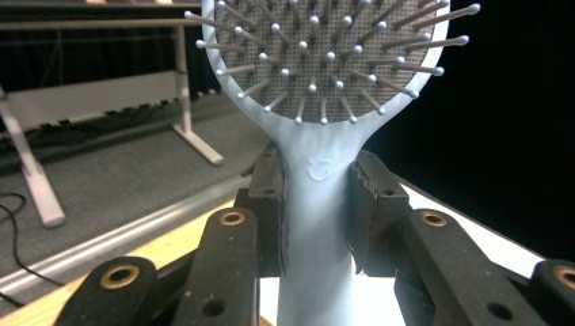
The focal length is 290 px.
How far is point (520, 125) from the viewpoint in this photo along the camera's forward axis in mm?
479

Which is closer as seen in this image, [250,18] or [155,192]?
[250,18]

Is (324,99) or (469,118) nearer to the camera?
(324,99)

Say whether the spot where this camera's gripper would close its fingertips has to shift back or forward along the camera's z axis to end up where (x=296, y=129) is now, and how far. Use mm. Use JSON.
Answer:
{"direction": "back", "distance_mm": 24}

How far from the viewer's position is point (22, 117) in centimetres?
121.5

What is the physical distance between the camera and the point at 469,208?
57.3 cm

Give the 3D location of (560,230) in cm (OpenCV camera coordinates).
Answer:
(44.9, 11.1, 47.7)

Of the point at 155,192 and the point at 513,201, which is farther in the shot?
the point at 155,192

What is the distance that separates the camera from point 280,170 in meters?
0.088

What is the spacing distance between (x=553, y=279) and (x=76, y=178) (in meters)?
1.677

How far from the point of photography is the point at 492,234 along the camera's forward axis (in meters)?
0.447

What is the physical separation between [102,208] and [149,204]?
18.8cm

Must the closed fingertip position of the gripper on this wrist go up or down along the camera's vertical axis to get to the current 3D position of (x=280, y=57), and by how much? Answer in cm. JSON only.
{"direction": "up", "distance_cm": 3.7}

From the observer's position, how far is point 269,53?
8.5 centimetres

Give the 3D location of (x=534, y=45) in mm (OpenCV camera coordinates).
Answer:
(372, -175, 436)

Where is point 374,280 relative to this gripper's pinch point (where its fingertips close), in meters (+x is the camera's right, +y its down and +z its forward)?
(0.098, 0.137, 0.244)

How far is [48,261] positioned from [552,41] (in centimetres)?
145.2

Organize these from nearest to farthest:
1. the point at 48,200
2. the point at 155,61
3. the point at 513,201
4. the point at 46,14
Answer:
the point at 513,201 < the point at 46,14 < the point at 48,200 < the point at 155,61

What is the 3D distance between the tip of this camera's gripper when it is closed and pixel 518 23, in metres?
0.521

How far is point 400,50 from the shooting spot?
83mm

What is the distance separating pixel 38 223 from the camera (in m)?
1.144

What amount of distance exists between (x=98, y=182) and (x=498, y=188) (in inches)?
59.70

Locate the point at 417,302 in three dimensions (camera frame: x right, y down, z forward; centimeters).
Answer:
(2.9, 3.1, 6.4)

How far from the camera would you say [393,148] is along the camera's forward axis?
662 mm

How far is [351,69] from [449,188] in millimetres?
601

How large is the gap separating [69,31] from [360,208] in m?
1.594

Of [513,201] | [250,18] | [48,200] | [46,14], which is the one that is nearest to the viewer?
[250,18]
